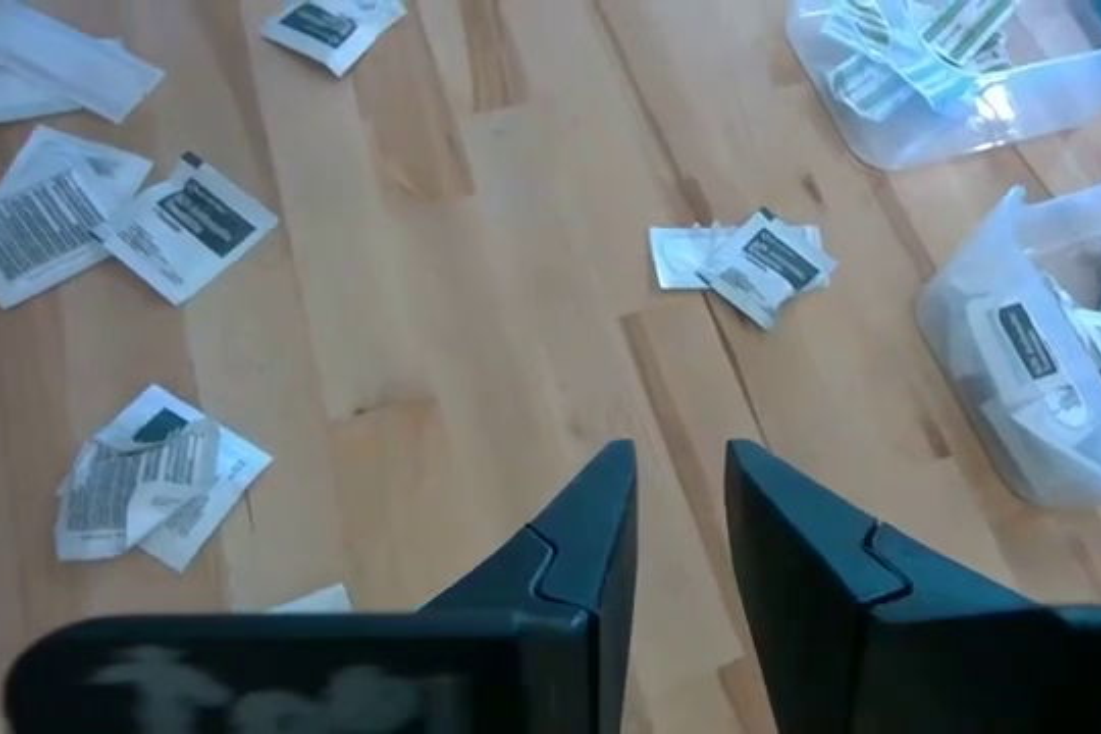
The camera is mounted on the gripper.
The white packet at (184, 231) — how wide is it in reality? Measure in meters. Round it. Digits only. 0.06
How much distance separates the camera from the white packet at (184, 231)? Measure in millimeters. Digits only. 286
